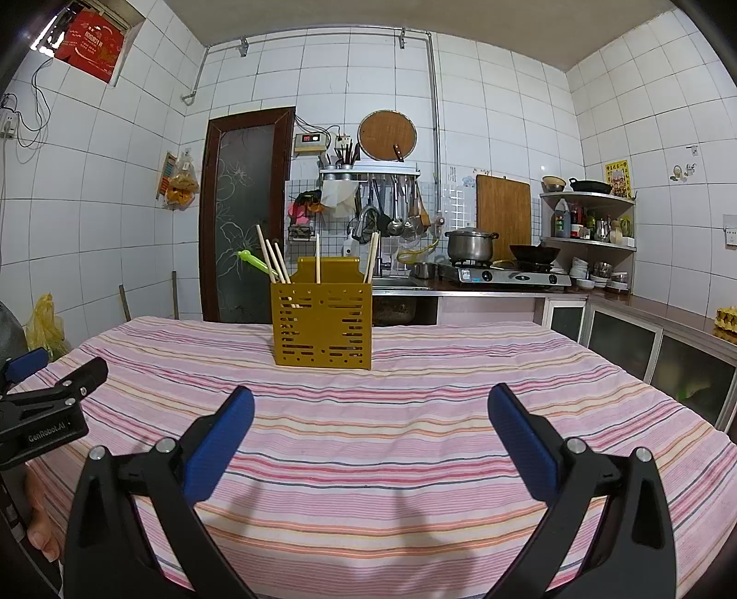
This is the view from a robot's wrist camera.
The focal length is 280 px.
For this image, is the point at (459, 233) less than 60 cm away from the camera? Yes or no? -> No
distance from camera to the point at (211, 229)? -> ~164.1 cm
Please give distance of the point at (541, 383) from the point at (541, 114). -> ~228.1 cm
